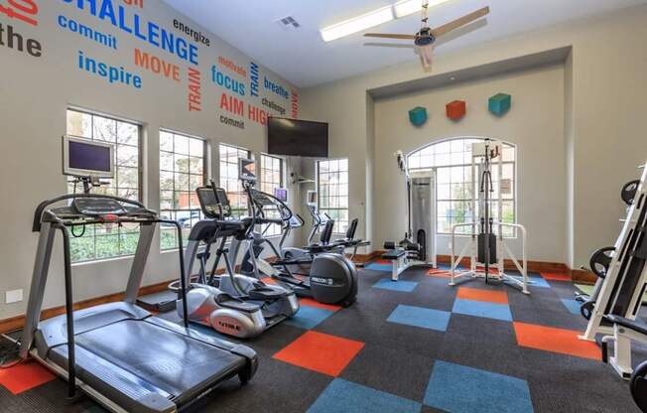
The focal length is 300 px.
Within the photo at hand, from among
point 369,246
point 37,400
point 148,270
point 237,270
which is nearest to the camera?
point 37,400

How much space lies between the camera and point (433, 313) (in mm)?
3699

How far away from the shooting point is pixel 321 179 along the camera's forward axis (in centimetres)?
782

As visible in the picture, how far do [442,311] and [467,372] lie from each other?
56.8 inches

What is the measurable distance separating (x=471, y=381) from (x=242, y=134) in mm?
5524

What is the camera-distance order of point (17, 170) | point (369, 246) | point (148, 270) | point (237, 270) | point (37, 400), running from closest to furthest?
1. point (37, 400)
2. point (17, 170)
3. point (148, 270)
4. point (237, 270)
5. point (369, 246)

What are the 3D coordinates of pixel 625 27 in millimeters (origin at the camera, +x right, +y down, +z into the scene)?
(5000, -2964, 4918)

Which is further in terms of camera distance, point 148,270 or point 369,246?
point 369,246

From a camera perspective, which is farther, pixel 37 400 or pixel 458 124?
pixel 458 124

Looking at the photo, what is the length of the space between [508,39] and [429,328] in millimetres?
5669

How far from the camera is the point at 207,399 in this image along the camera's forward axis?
2.06 metres

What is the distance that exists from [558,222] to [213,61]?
7289mm

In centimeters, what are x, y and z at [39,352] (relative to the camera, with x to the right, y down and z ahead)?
(-228, 117, 238)

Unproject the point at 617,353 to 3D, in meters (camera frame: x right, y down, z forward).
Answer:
(2.30, 1.15, 2.33)

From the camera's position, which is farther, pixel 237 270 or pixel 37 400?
pixel 237 270

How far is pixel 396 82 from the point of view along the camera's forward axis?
22.1 ft

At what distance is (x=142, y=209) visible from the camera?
2.75 meters

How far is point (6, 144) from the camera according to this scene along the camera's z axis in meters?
3.07

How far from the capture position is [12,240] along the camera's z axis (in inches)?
123

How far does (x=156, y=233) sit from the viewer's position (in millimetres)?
4492

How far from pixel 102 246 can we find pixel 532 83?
26.4ft

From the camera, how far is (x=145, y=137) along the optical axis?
4406 mm

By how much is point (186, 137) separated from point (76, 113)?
157 centimetres
